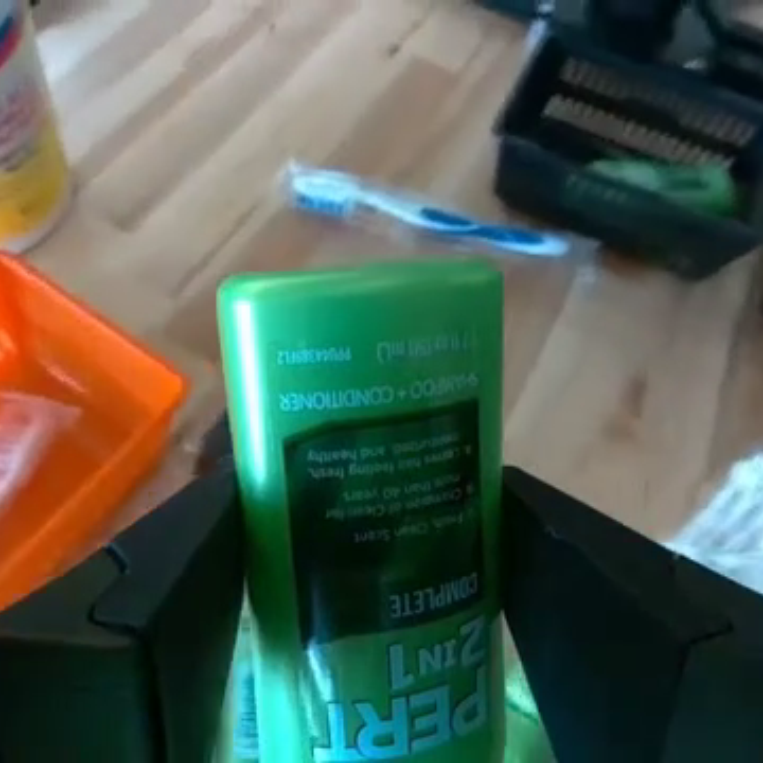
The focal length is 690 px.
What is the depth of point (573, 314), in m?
0.370
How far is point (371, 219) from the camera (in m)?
0.395
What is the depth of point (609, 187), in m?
0.360
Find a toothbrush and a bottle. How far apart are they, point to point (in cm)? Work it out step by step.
Toothbrush: at (424, 208), depth ≈ 39.8 cm
Bottle: at (369, 509), depth ≈ 8.5 cm
Difference across the image ≈ 13.4 cm
Depth difference = 39.8 - 8.5 = 31.3 cm
Distance = sqrt(difference across the image^2 + depth difference^2) = sqrt(13.4^2 + 31.3^2) = 34.0 cm
